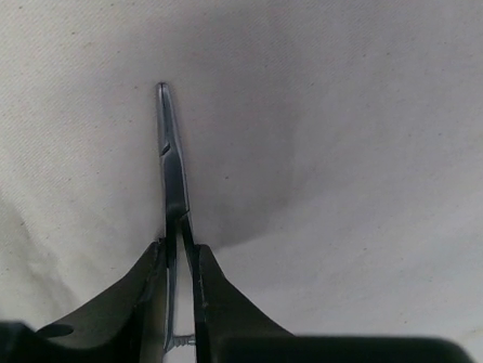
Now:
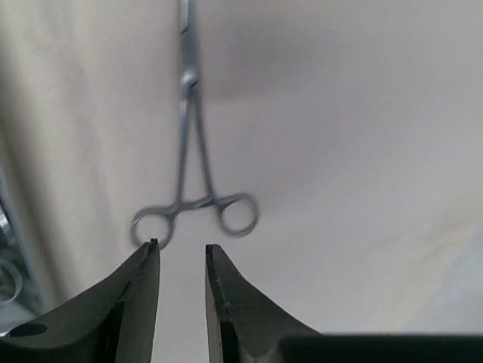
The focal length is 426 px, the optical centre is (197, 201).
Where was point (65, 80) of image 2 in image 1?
[2, 238]
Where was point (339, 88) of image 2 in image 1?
[401, 174]
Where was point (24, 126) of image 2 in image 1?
out of view
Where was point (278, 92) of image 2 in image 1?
[308, 196]
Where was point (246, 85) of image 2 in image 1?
[258, 196]
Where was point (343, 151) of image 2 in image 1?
[414, 244]
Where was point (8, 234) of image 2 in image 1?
out of view
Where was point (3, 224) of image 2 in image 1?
out of view
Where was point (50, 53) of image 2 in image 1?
out of view
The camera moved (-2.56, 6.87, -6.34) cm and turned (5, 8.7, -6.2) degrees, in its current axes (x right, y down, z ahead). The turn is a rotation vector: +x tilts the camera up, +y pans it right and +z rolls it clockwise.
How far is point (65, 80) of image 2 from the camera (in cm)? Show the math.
Match in image 1: (2, 238)
Lens distortion: small
Corrected for the turn = (2, 238) rotated by (-5, -8.7, 6.2) degrees = (-91, 254)
Shift in y = 254 - 80 = 174 px
Pixels from centre = 254 - 201 = 53 px
Depth = (focal length * move down - pixels from centre * move ahead) / shift = (426 * 6.87 - 53 * (-6.34)) / 174 = (2926.62 - (-336.02)) / 174 = 3262.64 / 174 = 18.8 cm
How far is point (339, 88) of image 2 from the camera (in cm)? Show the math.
Match in image 1: (401, 174)
Lens distortion: small
Corrected for the turn = (401, 174) rotated by (-5, -8.7, 6.2) degrees = (326, 229)
Shift in y = 229 - 88 = 141 px
Pixels from centre = 229 - 201 = 28 px
Depth = (focal length * move down - pixels from centre * move ahead) / shift = (426 * 6.87 - 28 * (-6.34)) / 141 = (2926.62 - (-177.52)) / 141 = 3104.14 / 141 = 22.0 cm
